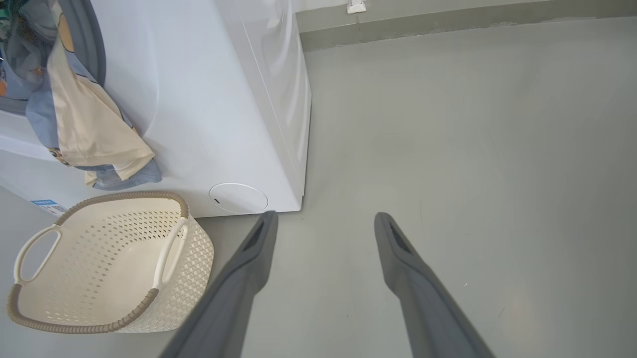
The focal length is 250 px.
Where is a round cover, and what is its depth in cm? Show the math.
Location: (238, 197)
Endpoints: (208, 192), (267, 204)
Apparent span = √((267 − 208)² + (204 − 192)²) = 60 px
Real span ≈ 10.5 cm
Depth = focal length × real span / apparent span = 250 × 10.5 / 60 = 43.8 cm
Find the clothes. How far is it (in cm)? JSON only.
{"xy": [89, 129], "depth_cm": 27.6}
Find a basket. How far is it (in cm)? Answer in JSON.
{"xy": [124, 197], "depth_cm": 42.6}
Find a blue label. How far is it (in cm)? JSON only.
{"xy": [47, 203], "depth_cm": 47.2}
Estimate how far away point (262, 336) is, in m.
0.372
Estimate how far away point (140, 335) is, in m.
0.407
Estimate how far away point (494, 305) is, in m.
0.338
